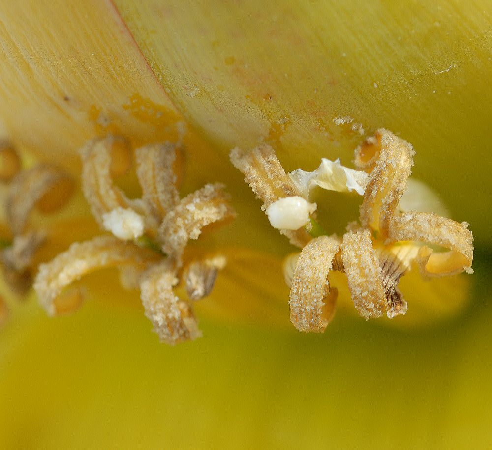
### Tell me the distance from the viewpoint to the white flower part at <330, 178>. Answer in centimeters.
The camera is 6.2 cm from the white flower part at <330, 178>.

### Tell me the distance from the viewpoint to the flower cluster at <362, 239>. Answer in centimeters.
The camera is 6.1 cm from the flower cluster at <362, 239>.

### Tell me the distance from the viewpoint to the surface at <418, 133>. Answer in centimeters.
The camera is 6.3 cm from the surface at <418, 133>.

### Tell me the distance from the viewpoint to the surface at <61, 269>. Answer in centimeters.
The camera is 6.8 cm from the surface at <61, 269>.

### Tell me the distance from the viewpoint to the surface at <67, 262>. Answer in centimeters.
The camera is 6.9 cm from the surface at <67, 262>.

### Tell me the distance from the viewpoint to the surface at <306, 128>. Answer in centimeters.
The camera is 6.3 cm from the surface at <306, 128>.

